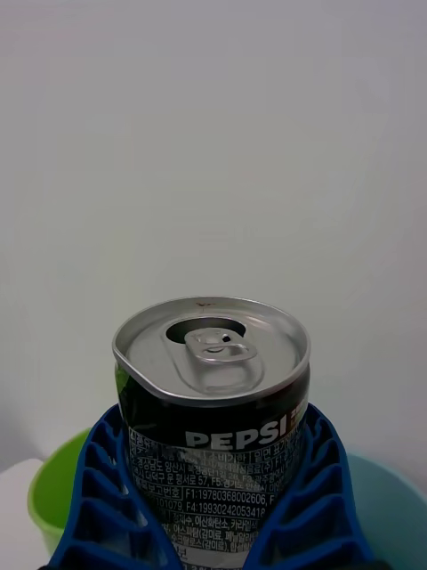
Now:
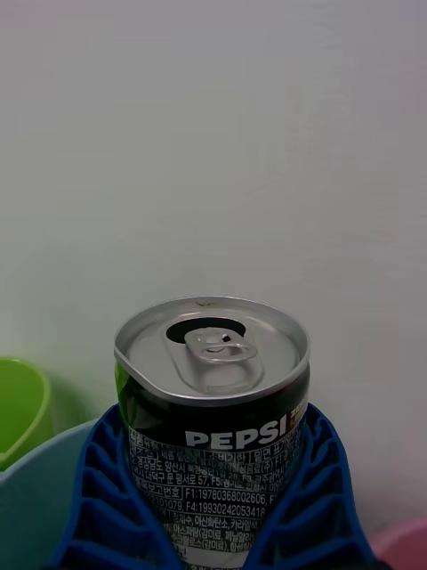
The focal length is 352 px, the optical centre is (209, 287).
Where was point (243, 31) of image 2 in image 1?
[336, 162]
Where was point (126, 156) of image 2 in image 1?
[257, 250]
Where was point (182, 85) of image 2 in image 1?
[296, 200]
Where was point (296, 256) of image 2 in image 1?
[402, 308]
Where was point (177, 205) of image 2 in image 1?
[299, 281]
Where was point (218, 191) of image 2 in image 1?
[331, 267]
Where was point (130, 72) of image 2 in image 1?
[256, 196]
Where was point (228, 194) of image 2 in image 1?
[339, 269]
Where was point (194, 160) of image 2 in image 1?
[310, 248]
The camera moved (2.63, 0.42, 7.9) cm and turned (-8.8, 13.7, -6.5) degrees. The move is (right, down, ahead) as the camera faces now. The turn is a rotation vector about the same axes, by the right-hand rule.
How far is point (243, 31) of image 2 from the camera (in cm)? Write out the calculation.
Match in image 1: (336, 162)
Lens distortion: too large to triangulate
Estimated depth ~ 16.5 cm
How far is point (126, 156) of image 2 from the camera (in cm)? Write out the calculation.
Match in image 1: (257, 250)
Lens distortion: small
Corrected for the turn = (257, 250) rotated by (8.8, -13.7, 6.5) degrees = (180, 195)
Disparity in x = 180 - 126 = 54 px
Pixels from centre = 180 - 209 = -29 px
Depth = (focal length * move right - pixels from centre * move ahead) / disparity = (352 * 2.63 - (-29) * 7.9) / 54 = (925.76 - (-229.1)) / 54 = 1154.86 / 54 = 21.4 cm
